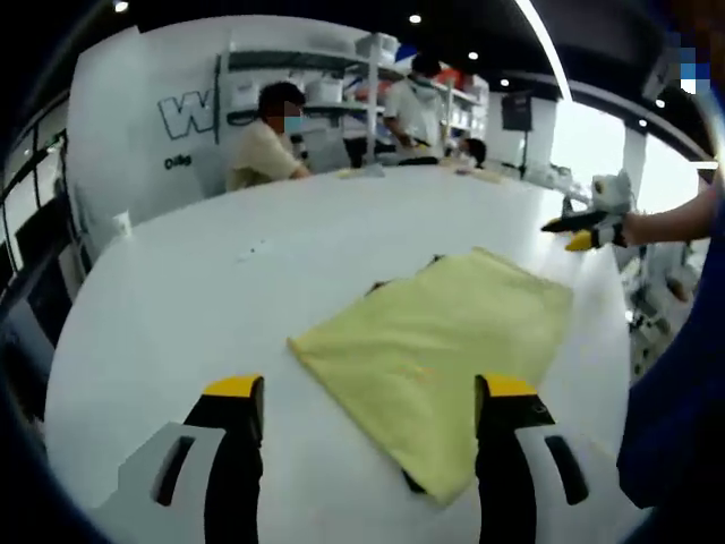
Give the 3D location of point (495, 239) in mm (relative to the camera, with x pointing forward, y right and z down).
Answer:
(478, 281, -75)

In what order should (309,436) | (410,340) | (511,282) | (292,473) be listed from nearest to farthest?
(292,473), (309,436), (410,340), (511,282)

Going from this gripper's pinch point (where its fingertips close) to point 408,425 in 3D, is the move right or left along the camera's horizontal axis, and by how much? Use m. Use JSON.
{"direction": "right", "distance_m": 0.034}

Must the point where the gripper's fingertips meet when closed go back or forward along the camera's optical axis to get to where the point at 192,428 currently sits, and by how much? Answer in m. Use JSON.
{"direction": "back", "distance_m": 0.071}

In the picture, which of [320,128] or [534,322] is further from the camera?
[320,128]

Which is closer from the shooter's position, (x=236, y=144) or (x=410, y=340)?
(x=410, y=340)

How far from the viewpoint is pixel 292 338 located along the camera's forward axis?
9.45 inches

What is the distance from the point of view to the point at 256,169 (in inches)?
39.48

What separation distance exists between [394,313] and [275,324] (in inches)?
5.38

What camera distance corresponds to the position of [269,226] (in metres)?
0.503

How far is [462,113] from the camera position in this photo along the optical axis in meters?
3.331

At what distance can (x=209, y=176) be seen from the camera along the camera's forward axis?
3.732 ft

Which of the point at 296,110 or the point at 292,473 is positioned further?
the point at 296,110

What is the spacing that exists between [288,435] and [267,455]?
25mm

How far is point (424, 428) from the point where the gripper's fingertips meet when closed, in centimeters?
9.2

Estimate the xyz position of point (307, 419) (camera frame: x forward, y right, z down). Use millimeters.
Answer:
(166, -49, 119)

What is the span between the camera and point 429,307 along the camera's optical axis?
0.283 m

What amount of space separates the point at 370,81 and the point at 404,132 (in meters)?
1.194

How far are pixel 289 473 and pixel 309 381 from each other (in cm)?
8.9

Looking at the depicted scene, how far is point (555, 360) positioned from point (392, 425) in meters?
0.205

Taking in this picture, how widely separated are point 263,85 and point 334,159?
1.358 meters

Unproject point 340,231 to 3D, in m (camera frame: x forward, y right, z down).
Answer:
(0.478, -0.056, -0.084)

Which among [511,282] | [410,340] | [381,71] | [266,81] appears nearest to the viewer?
[410,340]

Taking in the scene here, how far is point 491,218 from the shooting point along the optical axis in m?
0.607

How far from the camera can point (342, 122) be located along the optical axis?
2.691m

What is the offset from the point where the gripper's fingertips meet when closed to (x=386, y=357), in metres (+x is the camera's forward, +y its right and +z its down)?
(0.092, 0.020, 0.028)

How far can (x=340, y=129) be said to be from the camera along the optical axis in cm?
270.5
